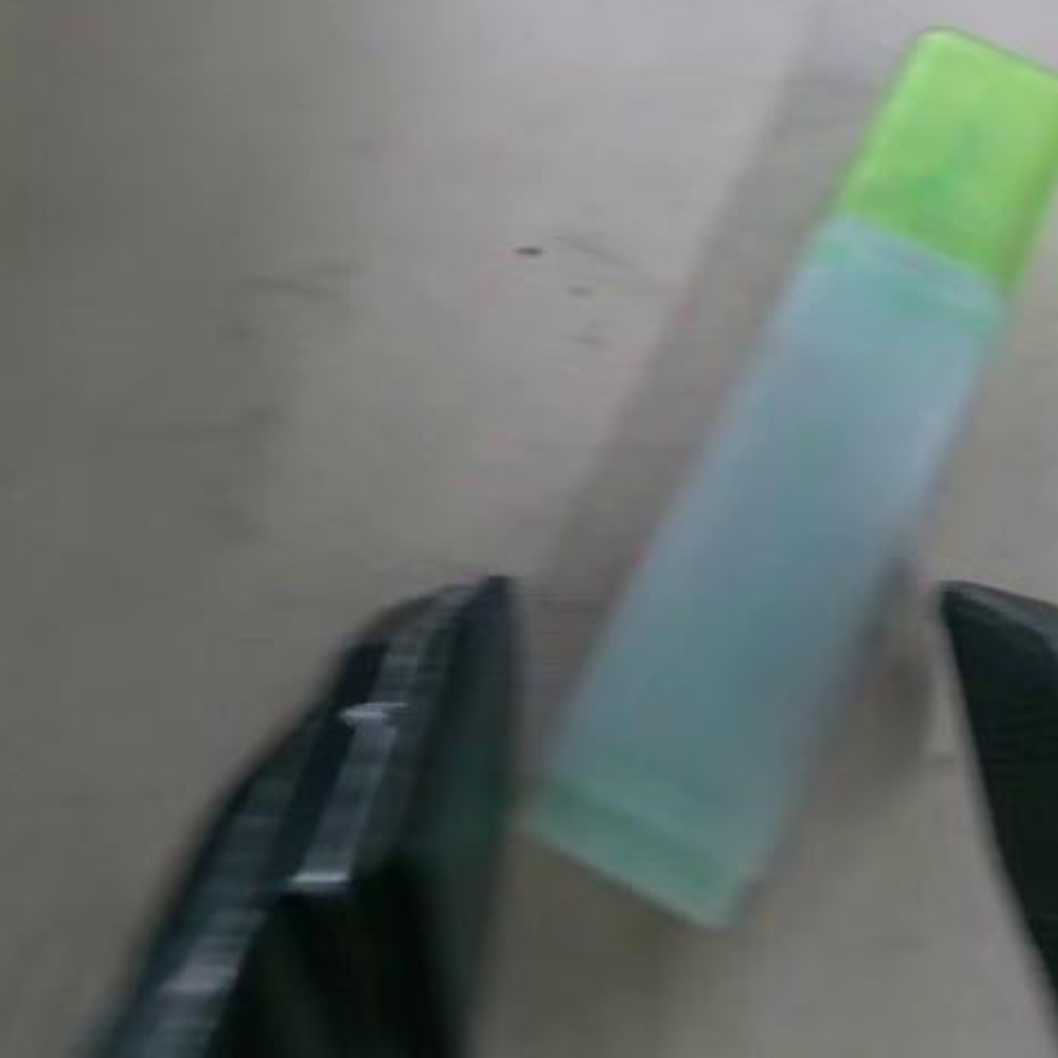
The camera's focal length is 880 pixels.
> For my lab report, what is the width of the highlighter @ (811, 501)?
2.5cm
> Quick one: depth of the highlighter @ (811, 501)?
9.8cm
